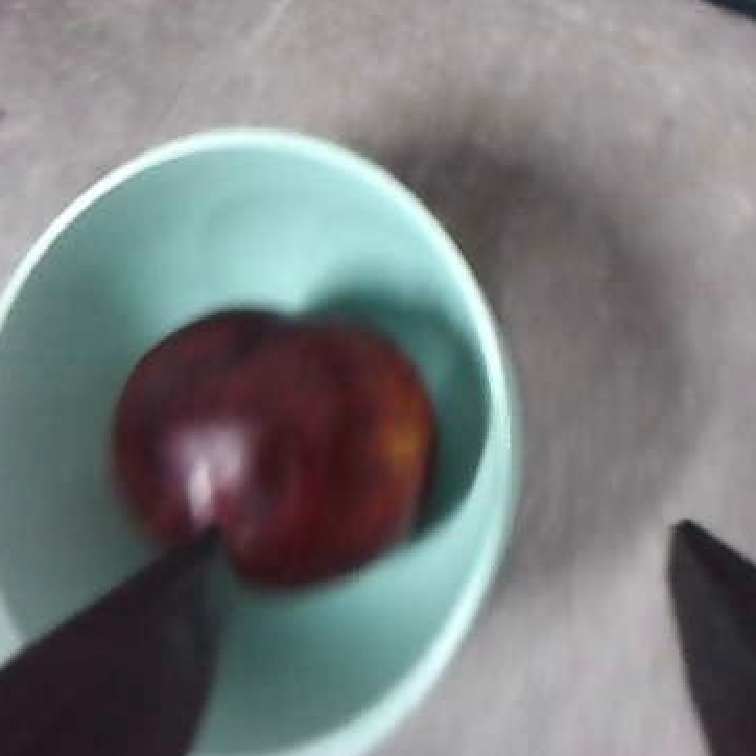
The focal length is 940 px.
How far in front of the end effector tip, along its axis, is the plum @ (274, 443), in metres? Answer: around 0.048 metres
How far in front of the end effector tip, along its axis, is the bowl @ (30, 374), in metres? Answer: around 0.080 metres
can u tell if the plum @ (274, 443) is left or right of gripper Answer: left
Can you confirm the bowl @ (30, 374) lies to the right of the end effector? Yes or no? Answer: no
